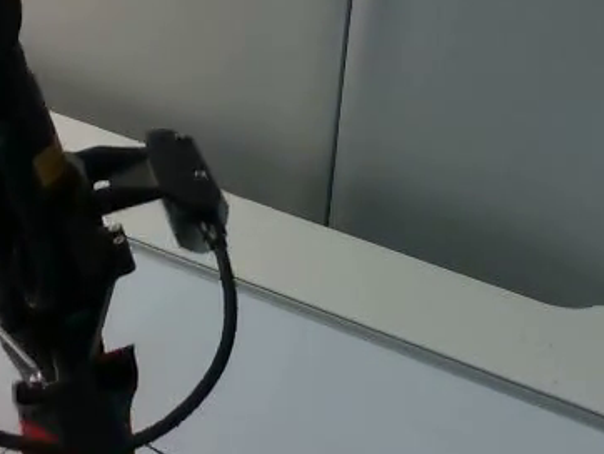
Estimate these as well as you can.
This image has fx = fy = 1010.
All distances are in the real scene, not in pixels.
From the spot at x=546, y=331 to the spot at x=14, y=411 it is 39.6 cm.
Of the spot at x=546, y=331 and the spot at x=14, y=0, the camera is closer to the spot at x=14, y=0.
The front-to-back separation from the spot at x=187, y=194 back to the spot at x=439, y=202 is 40.4 cm.
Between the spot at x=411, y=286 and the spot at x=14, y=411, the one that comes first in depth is the spot at x=14, y=411.
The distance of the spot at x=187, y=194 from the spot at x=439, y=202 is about 43.8 cm.
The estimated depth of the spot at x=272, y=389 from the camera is 69.0 cm.
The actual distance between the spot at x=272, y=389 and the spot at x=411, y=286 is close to 17.3 cm.
